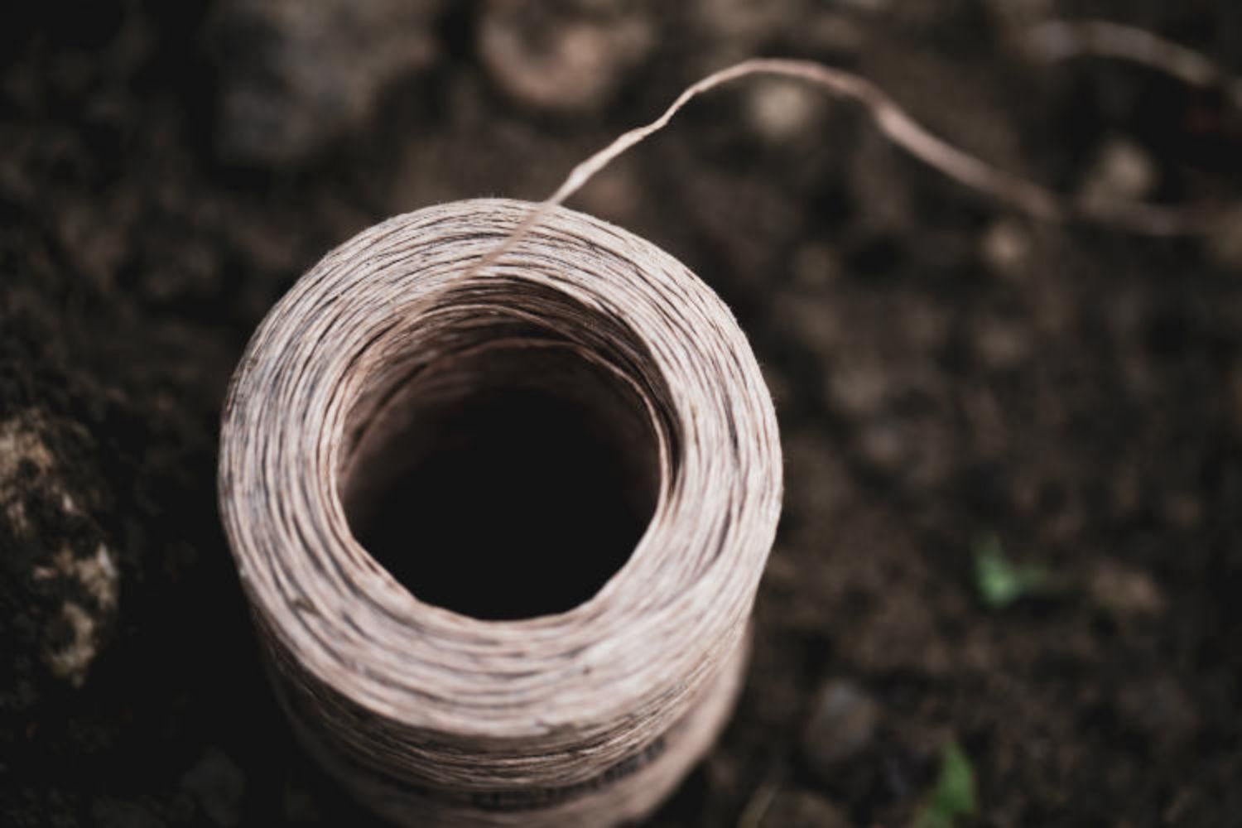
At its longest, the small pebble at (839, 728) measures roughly 1.4 centimeters.
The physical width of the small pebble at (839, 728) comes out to 1.0 centimeters.
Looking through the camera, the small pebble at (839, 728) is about 26.8 centimeters away.
